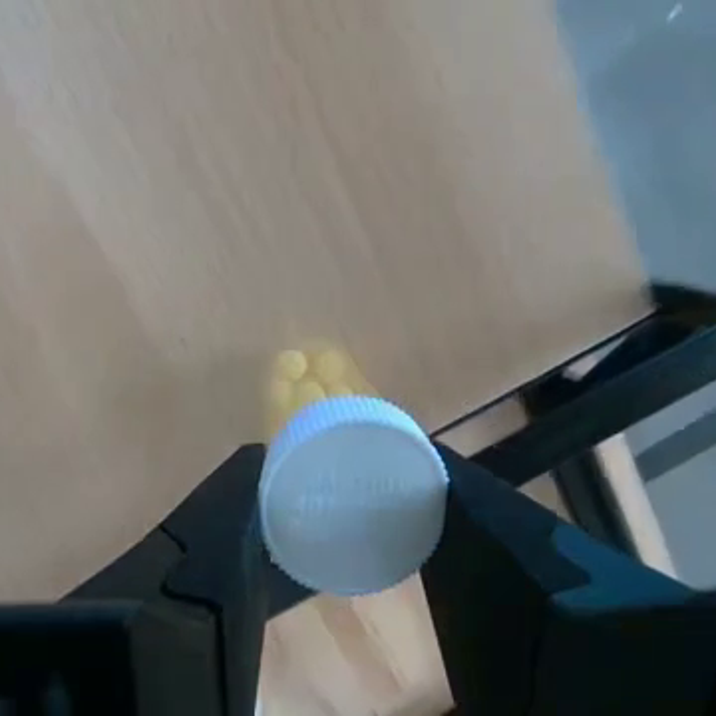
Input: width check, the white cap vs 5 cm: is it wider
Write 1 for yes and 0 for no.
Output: 0
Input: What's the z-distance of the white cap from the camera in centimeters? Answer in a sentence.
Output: Looking through the camera, the white cap is about 8.6 cm away.
